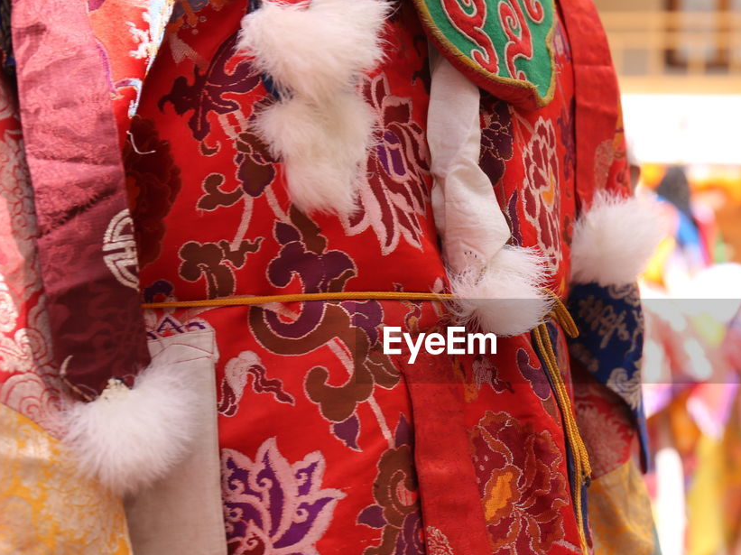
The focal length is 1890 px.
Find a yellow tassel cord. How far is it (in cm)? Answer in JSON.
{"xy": [445, 298], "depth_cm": 167.5}
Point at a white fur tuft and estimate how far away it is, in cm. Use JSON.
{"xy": [319, 90], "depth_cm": 159.4}
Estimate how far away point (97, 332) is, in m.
1.53
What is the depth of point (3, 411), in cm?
151.6
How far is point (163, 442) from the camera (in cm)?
153.5
